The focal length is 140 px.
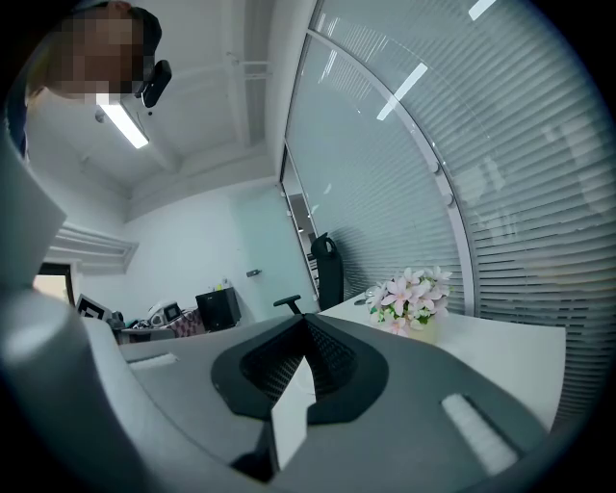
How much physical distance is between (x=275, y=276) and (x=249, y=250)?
0.556 meters

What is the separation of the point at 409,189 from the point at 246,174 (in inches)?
102.41

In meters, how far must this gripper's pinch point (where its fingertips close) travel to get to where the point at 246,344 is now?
0.050

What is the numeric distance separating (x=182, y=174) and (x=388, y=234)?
10.872 feet

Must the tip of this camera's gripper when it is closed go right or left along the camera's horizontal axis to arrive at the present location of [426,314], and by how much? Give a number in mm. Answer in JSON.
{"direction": "right", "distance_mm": 239}

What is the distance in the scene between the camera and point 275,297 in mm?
2085

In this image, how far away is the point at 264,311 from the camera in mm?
2017

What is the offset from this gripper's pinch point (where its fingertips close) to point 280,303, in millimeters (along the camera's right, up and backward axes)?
(-234, -476, -1093)

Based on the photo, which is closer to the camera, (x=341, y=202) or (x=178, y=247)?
(x=341, y=202)

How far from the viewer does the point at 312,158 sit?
102.3 centimetres

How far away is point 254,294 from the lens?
6.640 feet

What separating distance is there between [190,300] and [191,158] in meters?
2.604

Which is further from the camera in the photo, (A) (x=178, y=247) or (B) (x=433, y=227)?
(A) (x=178, y=247)

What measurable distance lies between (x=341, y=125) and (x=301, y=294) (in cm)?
211.1

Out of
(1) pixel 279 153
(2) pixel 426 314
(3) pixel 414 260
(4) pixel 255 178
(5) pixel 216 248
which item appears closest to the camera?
(2) pixel 426 314

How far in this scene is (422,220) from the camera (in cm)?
41.5

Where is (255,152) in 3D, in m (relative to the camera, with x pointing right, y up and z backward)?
(-1.017, 1.753, -2.450)

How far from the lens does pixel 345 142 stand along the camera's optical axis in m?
0.644

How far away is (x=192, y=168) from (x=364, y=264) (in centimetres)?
320.3

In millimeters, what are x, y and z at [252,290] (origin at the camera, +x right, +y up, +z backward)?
(-827, -702, -2026)

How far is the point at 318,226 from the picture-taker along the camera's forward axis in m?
1.309

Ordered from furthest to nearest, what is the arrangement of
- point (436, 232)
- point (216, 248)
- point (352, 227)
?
point (216, 248)
point (352, 227)
point (436, 232)

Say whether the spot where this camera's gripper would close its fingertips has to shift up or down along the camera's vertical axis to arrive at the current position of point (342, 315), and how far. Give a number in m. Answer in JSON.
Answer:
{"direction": "down", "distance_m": 0.266}

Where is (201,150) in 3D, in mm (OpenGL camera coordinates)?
(-2064, 1795, -2150)

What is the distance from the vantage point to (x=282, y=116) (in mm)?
1260

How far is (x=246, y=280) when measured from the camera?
6.651 ft

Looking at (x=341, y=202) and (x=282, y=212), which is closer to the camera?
(x=341, y=202)
